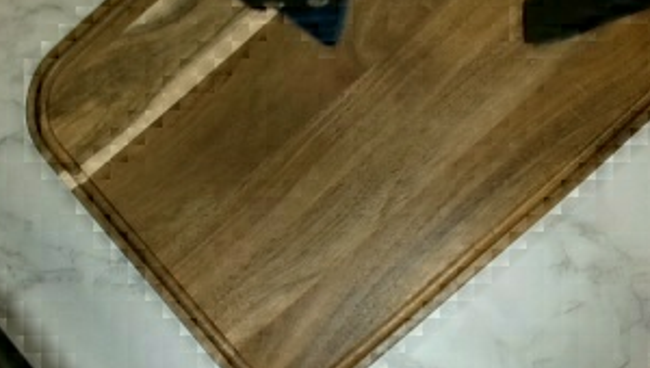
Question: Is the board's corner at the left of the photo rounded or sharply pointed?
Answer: rounded

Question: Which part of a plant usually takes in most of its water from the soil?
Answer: the roots

Question: Report the depth value at the brown cutting board at (354, 172).
Answer: 0.455 m

Question: depth from camera for pixel (254, 213)
Answer: 0.454 m

Question: Find the depth of pixel (85, 282).
Answer: 0.465 m

Question: How far from the camera would you say pixel (27, 254) is?
Answer: 0.468 m

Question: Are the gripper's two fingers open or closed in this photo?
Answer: The gripper is open.

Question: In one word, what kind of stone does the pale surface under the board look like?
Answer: Marble

